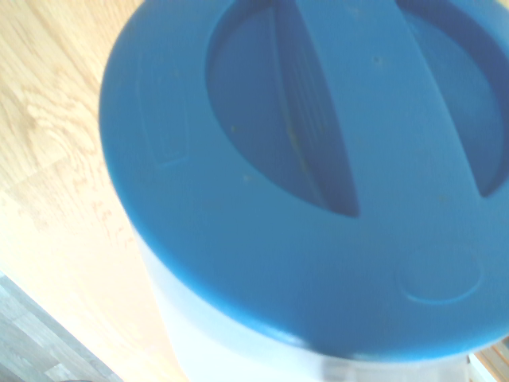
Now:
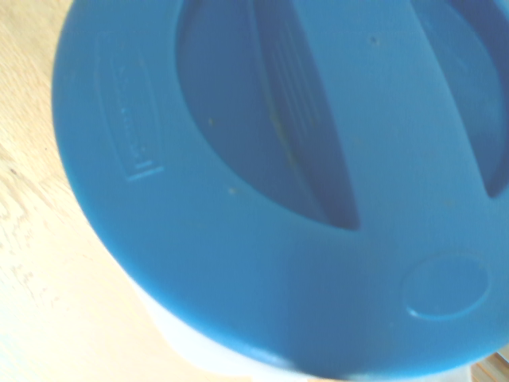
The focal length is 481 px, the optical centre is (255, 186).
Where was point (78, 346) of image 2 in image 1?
[144, 290]
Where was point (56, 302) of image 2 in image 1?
[129, 243]
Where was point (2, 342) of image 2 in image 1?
[75, 277]
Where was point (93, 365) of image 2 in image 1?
[156, 311]
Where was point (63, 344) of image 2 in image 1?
[131, 286]
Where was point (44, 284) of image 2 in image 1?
[120, 224]
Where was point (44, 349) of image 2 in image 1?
[113, 289]
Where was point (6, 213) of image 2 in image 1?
[94, 149]
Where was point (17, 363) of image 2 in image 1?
[86, 300]
